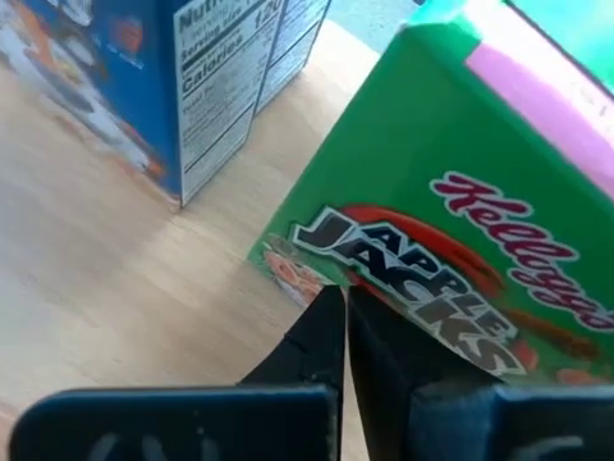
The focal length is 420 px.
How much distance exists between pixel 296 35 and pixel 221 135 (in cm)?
4.1

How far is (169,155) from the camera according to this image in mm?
112

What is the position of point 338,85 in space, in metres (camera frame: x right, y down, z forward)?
(0.014, -0.065, 0.185)

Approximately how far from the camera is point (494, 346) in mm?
89

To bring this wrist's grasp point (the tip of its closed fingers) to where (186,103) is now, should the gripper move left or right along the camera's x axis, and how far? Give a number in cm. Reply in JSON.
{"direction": "left", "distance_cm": 3.9}

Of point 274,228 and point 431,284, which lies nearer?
point 431,284

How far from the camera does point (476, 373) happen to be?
61 mm

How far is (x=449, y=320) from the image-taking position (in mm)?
93

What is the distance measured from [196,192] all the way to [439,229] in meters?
0.10

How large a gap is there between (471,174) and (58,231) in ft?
0.45

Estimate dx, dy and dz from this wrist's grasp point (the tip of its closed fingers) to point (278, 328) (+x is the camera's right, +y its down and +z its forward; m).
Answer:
(-0.022, 0.017, 0.042)

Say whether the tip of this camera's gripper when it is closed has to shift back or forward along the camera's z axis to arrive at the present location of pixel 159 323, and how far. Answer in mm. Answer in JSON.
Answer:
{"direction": "forward", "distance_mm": 33}

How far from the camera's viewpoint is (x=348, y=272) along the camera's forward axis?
108 mm

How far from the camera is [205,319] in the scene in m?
0.15

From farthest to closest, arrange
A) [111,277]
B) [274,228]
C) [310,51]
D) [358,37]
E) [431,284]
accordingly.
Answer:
[358,37], [310,51], [111,277], [274,228], [431,284]

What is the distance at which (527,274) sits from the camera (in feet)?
0.22

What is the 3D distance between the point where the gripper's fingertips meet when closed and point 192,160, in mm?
61

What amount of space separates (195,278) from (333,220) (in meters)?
0.07

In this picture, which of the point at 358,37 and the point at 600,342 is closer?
the point at 600,342

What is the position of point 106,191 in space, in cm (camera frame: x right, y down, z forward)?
(-7.2, -1.4, 14.9)

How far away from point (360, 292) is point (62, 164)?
119 millimetres

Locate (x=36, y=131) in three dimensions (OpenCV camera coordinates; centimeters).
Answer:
(-9.7, -3.6, 14.9)

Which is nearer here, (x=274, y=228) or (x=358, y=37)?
(x=274, y=228)

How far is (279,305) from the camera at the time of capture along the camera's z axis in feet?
0.50

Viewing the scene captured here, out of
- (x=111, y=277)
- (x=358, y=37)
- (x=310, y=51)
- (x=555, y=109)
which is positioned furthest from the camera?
(x=358, y=37)

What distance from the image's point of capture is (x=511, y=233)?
0.06 metres

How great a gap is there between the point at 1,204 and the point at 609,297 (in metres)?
0.17
